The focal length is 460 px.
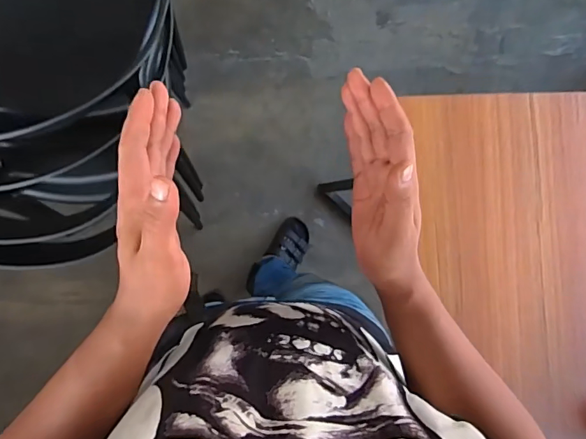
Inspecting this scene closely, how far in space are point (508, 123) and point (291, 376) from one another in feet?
2.116

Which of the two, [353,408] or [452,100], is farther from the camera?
[452,100]

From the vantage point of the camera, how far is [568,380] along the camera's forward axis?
0.766 meters

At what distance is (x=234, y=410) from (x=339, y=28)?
1.443 m

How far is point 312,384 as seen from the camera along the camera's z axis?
30.0 cm

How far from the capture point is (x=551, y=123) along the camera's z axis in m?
0.773

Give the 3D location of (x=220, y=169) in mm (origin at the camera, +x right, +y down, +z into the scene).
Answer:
(-223, -152, 1434)

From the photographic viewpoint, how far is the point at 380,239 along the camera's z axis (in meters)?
0.342

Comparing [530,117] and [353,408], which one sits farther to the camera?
[530,117]

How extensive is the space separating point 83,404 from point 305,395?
0.535 feet

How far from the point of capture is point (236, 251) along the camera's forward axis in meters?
1.491

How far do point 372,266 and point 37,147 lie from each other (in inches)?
34.82

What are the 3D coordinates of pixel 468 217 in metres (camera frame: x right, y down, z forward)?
(0.291, -0.003, 0.746)

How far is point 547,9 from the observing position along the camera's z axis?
1.609m

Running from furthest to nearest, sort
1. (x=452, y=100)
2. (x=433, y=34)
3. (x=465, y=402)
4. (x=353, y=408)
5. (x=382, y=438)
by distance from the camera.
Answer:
(x=433, y=34)
(x=452, y=100)
(x=465, y=402)
(x=353, y=408)
(x=382, y=438)

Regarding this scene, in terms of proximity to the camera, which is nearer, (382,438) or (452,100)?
(382,438)

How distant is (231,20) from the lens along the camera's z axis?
58.31 inches

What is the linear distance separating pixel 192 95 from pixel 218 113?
9.4 cm

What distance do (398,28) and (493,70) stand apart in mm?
372

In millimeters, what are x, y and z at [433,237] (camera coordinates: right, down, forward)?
(232, 30, 740)

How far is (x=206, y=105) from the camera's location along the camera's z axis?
56.66 inches

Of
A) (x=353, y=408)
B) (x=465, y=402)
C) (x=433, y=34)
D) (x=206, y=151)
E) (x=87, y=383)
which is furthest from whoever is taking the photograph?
(x=433, y=34)

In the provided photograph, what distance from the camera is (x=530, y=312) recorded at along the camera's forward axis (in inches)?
29.79
